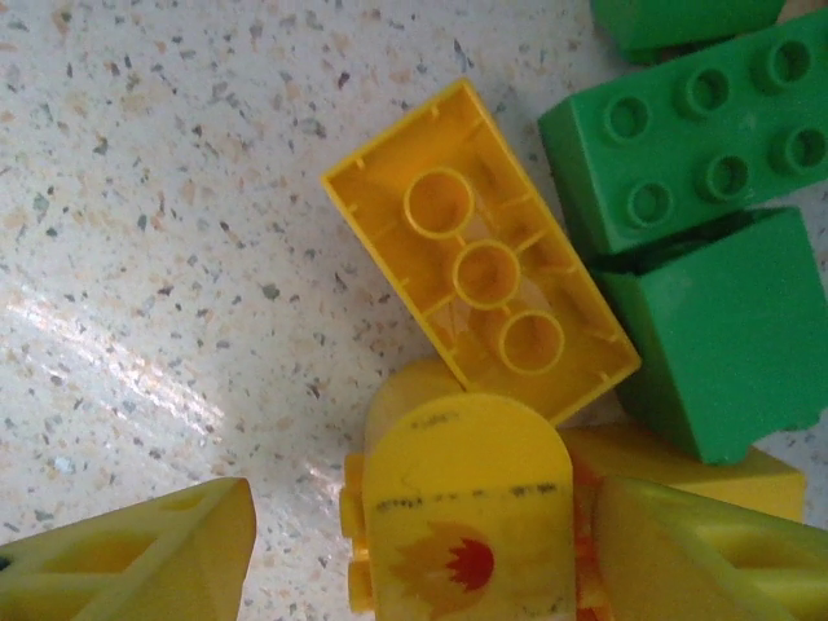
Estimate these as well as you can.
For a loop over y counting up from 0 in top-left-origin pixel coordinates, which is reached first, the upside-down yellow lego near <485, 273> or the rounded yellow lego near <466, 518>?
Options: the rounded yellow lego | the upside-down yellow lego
the upside-down yellow lego

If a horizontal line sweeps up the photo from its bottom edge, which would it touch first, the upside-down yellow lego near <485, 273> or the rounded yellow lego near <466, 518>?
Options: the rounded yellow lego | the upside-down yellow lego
the rounded yellow lego

